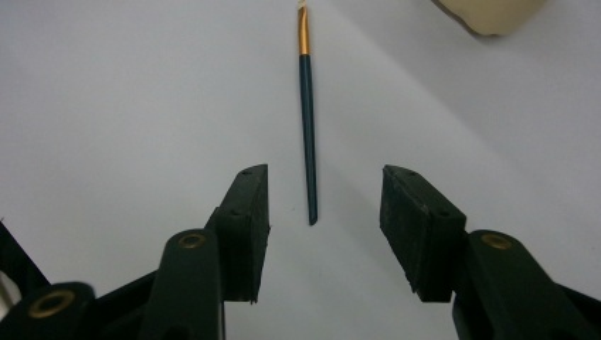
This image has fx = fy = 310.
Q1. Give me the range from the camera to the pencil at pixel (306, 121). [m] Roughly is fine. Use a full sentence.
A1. From where the picture was taken, the pencil at pixel (306, 121) is about 0.20 metres away.

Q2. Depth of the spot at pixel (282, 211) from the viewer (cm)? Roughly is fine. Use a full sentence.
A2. Seen from the camera, the spot at pixel (282, 211) lies at a depth of 19 centimetres.

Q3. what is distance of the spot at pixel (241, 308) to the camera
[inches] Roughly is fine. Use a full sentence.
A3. The z-distance from the camera to the spot at pixel (241, 308) is 7 inches.

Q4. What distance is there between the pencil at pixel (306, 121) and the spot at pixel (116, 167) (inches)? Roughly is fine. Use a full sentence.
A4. A straight line from the pencil at pixel (306, 121) to the spot at pixel (116, 167) would be 5 inches long.

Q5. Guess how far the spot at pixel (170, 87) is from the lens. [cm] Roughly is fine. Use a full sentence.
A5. The z-distance from the camera to the spot at pixel (170, 87) is 21 centimetres.

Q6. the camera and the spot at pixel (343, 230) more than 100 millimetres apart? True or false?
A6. true

